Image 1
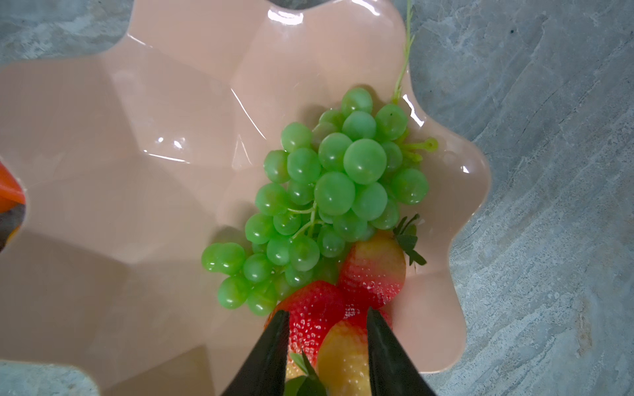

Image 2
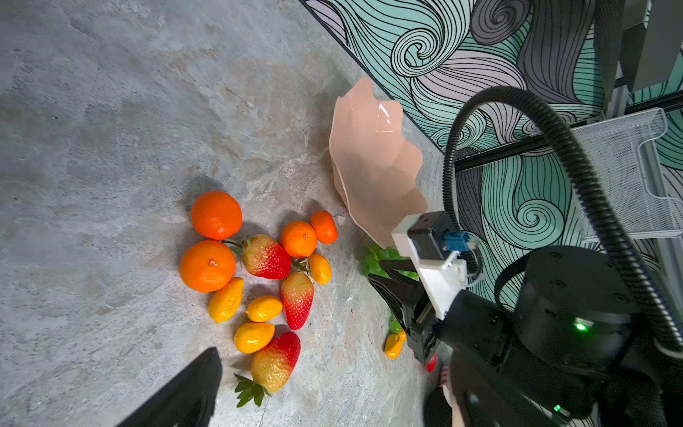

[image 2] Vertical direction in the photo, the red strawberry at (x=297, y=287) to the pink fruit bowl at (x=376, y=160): up.
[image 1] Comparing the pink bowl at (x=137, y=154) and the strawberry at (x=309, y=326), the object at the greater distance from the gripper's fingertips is the pink bowl.
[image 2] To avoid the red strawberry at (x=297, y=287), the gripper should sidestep right.
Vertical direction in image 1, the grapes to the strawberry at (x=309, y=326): down.
